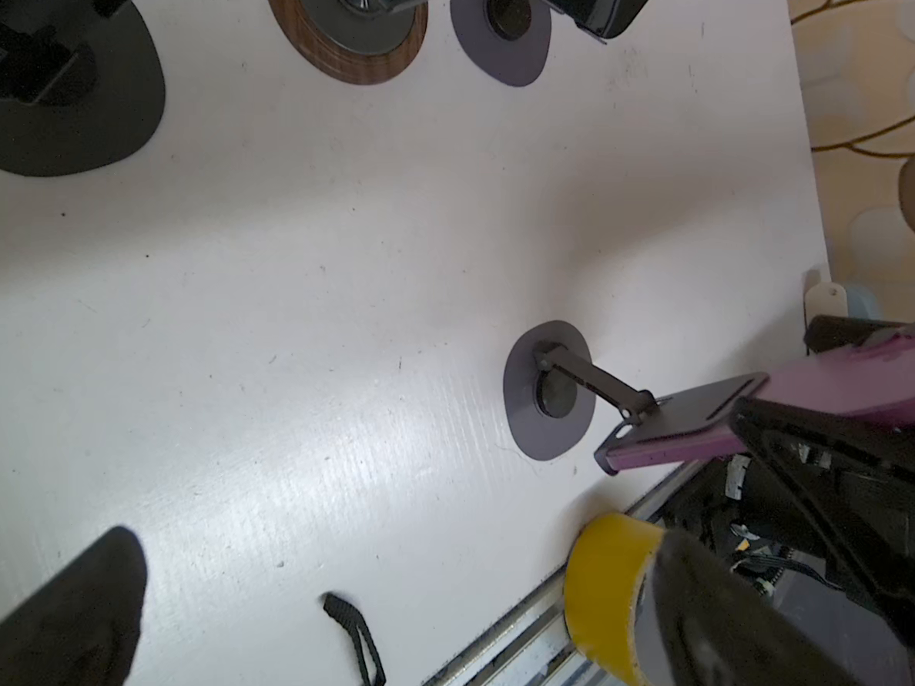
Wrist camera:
Question: Splitting the photo into two halves along a vertical line through the gripper, is the purple phone missing from the right or left part?
Answer: Left.

Question: Which vertical edge of the frame is not the closest one to the purple phone, right or left?
Answer: Left.

